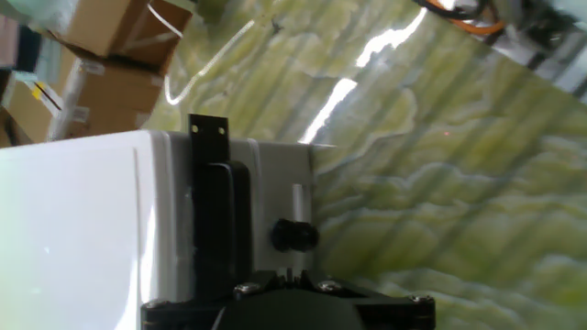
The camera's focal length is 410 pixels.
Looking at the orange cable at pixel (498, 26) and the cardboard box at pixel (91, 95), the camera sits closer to the orange cable.
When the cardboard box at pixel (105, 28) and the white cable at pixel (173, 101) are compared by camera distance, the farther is the cardboard box.
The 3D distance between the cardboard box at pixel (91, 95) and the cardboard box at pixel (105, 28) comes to 24.3 cm.
